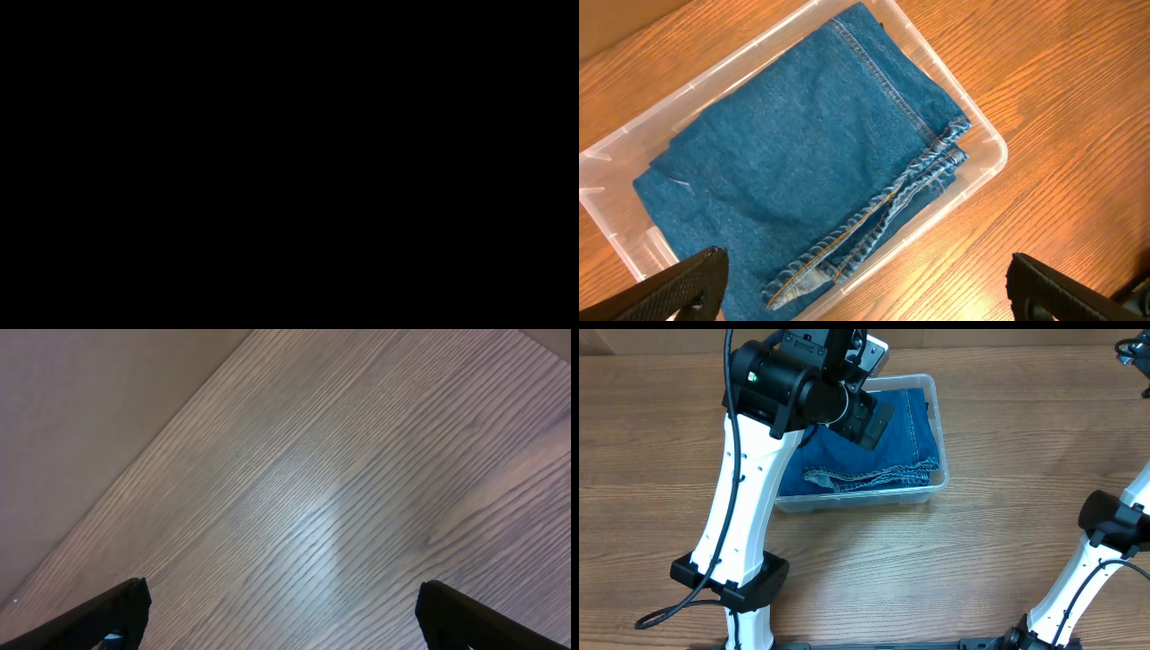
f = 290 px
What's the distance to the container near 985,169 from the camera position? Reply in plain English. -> 12.5 inches from the camera.
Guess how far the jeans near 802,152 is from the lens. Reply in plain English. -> 12.6 inches, roughly.
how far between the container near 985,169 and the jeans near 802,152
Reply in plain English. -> Somewhere around 7.9 inches.
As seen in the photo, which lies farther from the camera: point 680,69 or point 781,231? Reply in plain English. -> Probably point 680,69.
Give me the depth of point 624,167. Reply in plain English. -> Point 624,167 sits about 13.1 inches away.
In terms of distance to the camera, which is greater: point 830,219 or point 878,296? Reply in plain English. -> Point 878,296 is more distant.
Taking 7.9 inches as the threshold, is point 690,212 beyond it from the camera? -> Yes.
